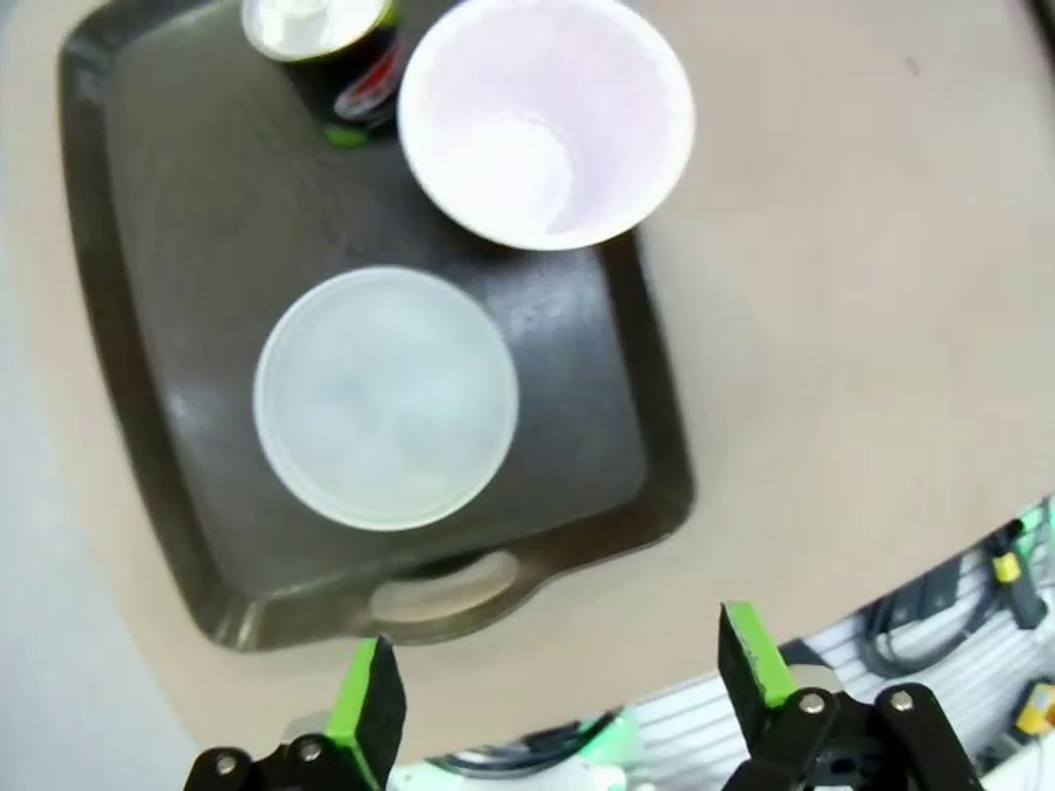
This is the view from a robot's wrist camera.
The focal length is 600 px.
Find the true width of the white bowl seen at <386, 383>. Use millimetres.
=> 133 millimetres
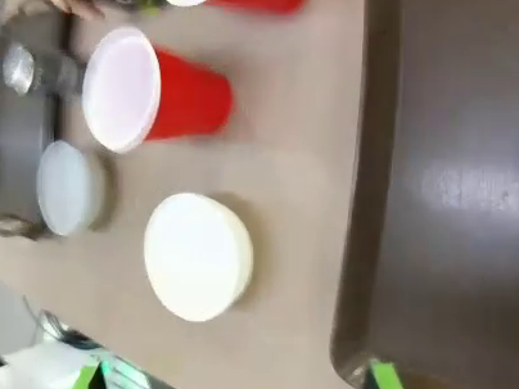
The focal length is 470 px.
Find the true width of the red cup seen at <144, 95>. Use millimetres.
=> 86 millimetres
